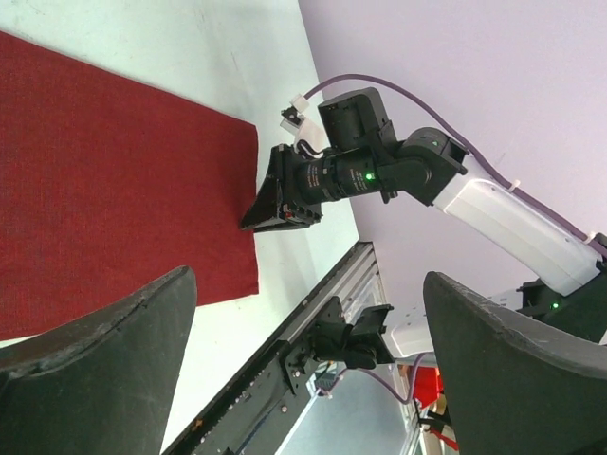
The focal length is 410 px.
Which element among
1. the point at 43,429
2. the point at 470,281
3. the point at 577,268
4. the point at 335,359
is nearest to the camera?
the point at 43,429

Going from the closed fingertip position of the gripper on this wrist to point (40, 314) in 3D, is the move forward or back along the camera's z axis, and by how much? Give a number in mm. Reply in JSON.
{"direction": "forward", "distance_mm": 197}

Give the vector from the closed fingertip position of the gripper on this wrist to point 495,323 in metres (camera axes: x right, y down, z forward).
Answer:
(0.042, 0.003, -0.058)

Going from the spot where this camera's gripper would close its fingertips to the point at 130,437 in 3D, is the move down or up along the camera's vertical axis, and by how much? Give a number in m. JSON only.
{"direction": "down", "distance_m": 0.032}

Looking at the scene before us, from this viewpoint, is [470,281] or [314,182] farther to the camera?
[470,281]

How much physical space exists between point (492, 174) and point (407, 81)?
14.41 inches

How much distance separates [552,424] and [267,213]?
481 mm

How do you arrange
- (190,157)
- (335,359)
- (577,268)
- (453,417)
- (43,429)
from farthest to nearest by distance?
(335,359) → (190,157) → (577,268) → (453,417) → (43,429)

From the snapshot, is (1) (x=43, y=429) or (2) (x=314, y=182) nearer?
(1) (x=43, y=429)

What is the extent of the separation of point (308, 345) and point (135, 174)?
0.392 meters

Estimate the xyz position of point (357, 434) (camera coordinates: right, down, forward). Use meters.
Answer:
(0.107, 0.415, 0.808)

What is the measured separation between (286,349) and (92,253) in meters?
0.336

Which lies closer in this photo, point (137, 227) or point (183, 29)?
point (137, 227)

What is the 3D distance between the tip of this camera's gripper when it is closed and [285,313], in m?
0.509

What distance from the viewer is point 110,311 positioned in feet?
0.332

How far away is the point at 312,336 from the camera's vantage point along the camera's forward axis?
68.0 centimetres

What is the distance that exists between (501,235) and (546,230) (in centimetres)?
4.4

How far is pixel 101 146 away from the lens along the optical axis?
40.6 cm

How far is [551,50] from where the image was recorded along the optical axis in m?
0.633

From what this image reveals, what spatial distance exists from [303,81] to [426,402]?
0.897 metres

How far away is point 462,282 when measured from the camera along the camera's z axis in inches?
34.12

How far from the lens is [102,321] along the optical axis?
0.094m

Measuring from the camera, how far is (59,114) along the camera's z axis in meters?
0.374

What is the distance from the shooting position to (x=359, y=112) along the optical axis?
1.469 ft

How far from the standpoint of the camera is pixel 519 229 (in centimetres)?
42.7

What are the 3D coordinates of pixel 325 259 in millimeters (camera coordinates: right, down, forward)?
(42, 60, 766)

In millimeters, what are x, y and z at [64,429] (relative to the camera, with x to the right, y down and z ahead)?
(-42, 36, 72)
